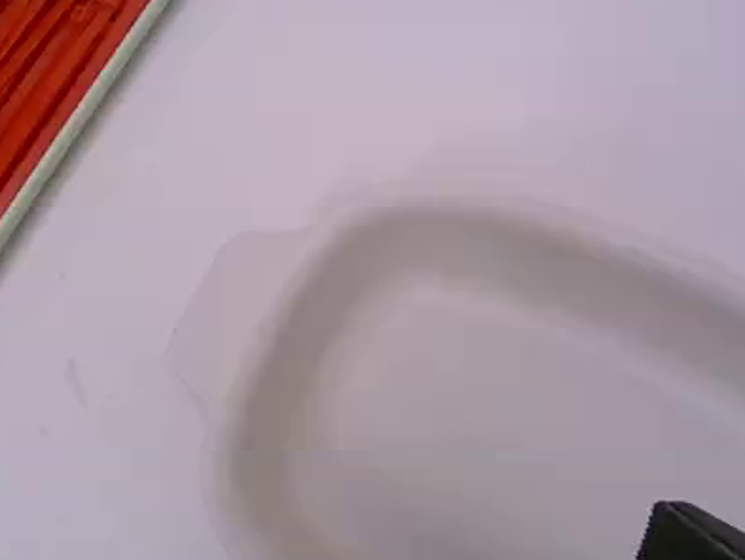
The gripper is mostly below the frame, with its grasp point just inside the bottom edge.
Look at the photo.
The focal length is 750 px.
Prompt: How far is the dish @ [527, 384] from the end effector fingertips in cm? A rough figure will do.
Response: 18

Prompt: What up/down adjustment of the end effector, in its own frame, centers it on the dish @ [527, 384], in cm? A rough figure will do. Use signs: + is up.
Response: -7

